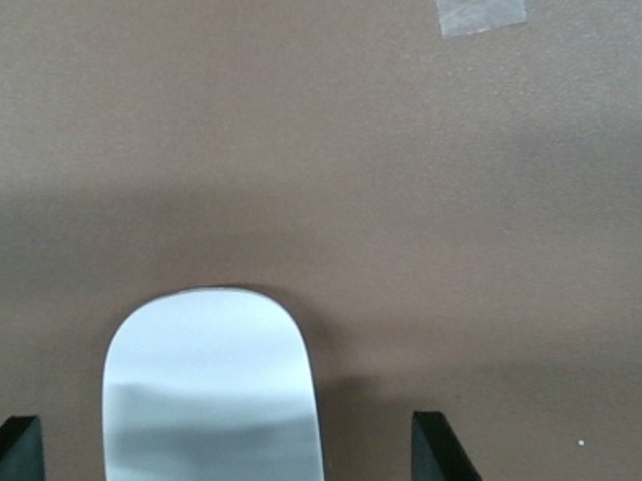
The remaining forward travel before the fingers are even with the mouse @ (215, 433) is 0.007 meters.
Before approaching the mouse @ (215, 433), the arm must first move 0.005 meters to the left and 0.005 meters down.
